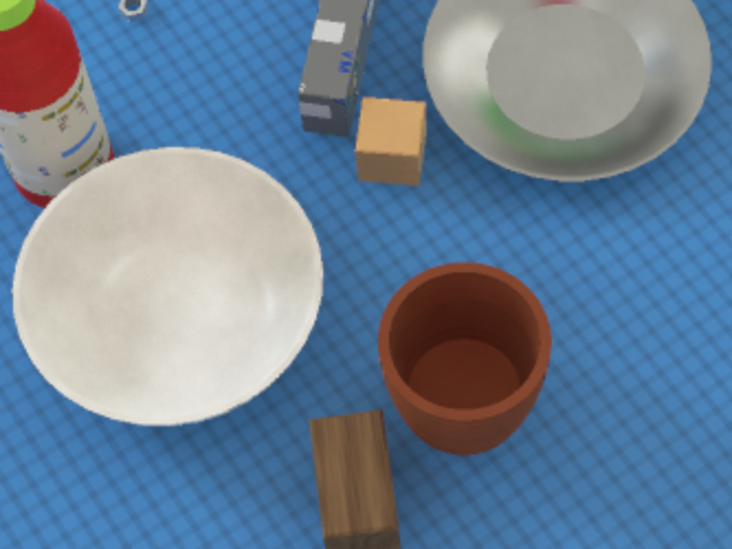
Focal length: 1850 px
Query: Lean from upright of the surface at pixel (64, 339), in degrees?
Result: 48
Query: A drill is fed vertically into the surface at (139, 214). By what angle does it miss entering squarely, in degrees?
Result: 40
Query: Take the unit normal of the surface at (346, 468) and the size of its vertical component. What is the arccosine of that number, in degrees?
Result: 0
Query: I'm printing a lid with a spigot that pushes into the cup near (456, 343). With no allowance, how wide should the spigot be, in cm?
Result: 6.6
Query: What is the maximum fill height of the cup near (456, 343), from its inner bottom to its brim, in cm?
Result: 5.8
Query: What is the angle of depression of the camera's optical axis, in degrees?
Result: 64
